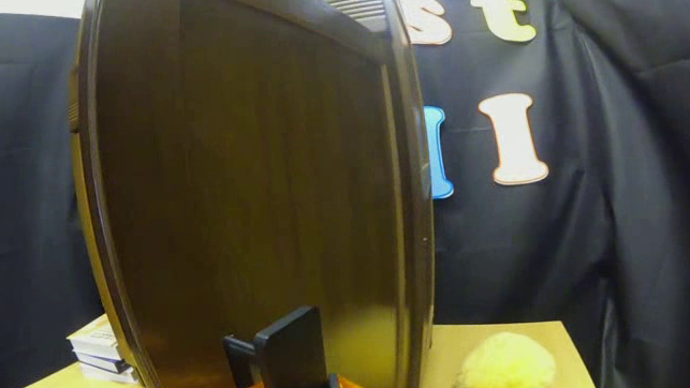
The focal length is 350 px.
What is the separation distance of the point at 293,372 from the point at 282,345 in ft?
0.047

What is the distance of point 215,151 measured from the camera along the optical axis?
0.141 meters

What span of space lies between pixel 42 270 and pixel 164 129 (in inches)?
51.20

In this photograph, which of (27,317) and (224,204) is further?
(27,317)

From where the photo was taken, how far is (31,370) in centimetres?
76.5

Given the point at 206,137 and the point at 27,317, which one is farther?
the point at 27,317

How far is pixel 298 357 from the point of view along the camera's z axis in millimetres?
114

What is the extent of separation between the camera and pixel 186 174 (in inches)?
5.10

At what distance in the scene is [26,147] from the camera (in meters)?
0.865

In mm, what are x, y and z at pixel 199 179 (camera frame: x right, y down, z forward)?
(-60, -8, 134)

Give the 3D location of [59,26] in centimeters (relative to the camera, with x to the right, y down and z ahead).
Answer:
(-116.9, -90.0, 91.8)

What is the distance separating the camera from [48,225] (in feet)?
2.925

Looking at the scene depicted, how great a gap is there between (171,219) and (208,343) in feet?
0.213

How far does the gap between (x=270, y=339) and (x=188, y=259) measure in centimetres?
5.2

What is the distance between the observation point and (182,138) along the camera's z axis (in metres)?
0.129

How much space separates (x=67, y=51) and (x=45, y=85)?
0.181 metres

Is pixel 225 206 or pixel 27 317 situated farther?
pixel 27 317

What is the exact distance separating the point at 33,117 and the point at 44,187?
1.094 ft

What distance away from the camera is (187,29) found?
4.95 inches

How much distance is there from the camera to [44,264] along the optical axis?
0.869 metres

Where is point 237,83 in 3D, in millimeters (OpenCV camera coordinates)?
(-49, -61, 150)
